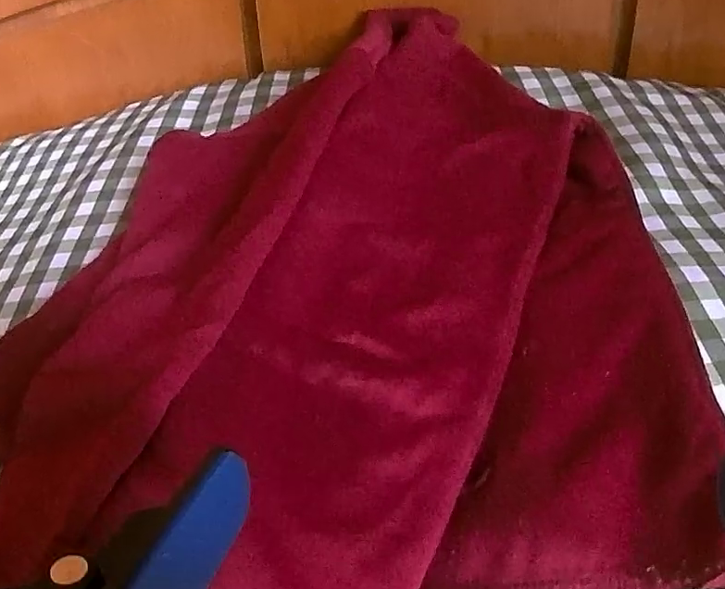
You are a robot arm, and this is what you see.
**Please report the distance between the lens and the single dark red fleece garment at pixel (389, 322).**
28.9 centimeters

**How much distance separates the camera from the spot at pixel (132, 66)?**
61.6 centimeters

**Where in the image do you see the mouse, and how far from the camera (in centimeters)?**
No mouse visible

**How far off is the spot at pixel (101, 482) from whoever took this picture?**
21.0 centimeters

